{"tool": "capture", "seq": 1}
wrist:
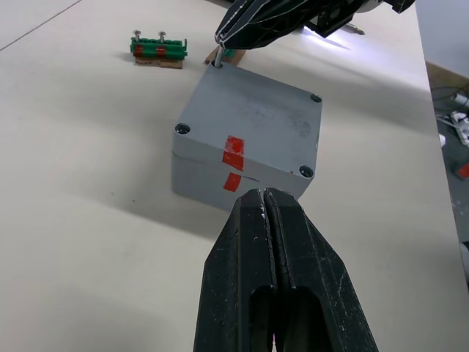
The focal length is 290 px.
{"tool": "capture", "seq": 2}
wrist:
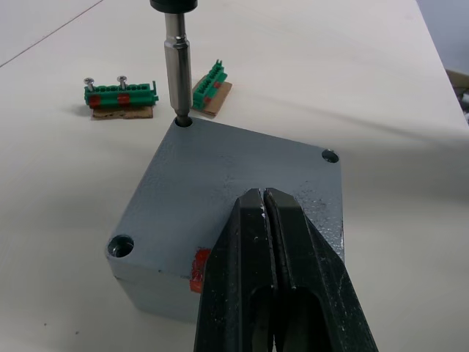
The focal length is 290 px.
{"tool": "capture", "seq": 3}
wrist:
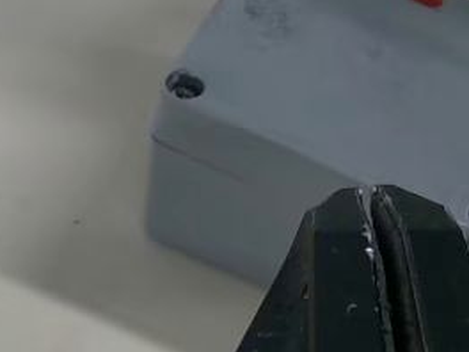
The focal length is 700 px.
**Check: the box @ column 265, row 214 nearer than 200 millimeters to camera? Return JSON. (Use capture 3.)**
{"answer": true}

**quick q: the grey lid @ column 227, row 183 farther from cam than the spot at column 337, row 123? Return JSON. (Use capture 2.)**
{"answer": false}

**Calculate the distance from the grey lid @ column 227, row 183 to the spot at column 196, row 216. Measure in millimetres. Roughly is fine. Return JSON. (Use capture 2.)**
{"answer_mm": 18}

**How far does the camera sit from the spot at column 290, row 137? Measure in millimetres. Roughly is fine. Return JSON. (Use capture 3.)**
{"answer_mm": 130}

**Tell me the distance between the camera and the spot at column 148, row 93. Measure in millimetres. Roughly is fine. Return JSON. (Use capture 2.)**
{"answer_mm": 193}

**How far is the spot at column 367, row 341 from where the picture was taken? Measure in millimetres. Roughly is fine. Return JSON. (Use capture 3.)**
{"answer_mm": 62}

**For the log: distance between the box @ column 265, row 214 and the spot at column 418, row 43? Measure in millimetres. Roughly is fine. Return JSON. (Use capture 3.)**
{"answer_mm": 51}

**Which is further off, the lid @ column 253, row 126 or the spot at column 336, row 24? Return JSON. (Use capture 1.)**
{"answer": "spot at column 336, row 24"}

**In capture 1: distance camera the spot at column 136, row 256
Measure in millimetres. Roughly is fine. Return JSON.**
{"answer_mm": 147}

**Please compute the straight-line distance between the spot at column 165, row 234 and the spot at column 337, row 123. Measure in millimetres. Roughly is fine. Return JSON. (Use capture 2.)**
{"answer_mm": 174}

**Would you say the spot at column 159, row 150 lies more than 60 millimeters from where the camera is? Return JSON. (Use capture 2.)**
{"answer": true}

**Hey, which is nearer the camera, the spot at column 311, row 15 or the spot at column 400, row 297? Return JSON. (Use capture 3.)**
{"answer": "spot at column 400, row 297"}

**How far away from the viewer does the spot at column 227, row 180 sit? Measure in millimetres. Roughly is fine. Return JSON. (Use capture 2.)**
{"answer_mm": 108}

